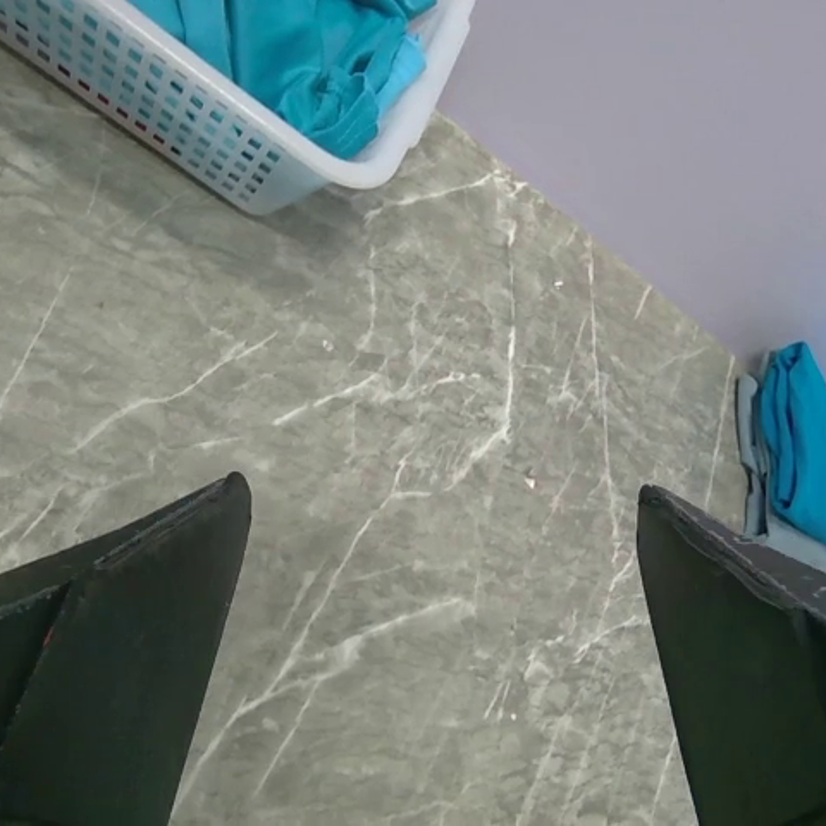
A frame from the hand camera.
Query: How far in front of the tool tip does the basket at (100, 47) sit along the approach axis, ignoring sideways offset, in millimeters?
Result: Around 246 mm to go.
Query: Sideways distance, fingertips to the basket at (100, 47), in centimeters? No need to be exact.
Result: 17 cm to the left.
